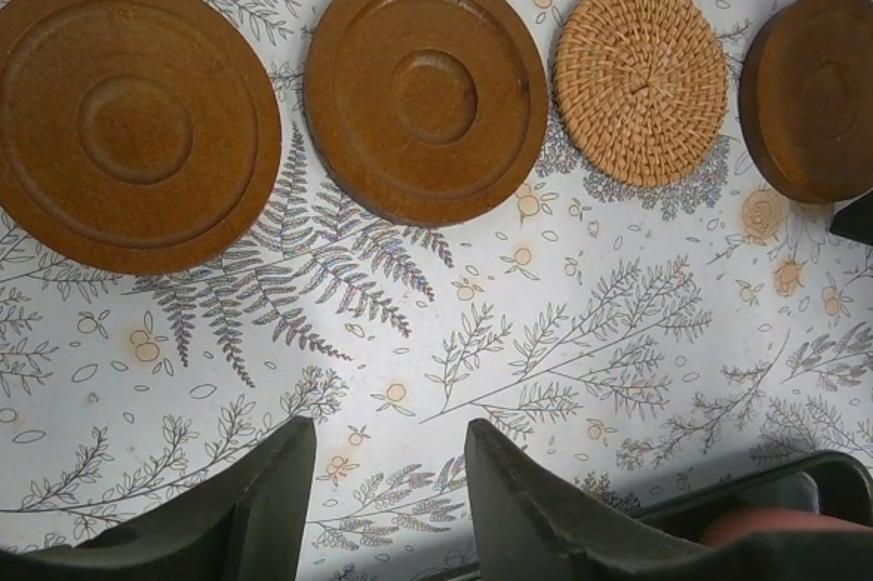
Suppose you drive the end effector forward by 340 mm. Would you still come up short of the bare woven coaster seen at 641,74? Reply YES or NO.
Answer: NO
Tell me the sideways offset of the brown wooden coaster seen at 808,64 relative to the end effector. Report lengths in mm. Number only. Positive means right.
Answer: 220
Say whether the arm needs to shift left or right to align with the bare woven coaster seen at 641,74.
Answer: right
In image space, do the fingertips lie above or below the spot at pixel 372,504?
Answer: above
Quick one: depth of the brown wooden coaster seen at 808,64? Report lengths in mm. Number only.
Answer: 303
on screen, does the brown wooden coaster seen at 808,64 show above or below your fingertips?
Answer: above
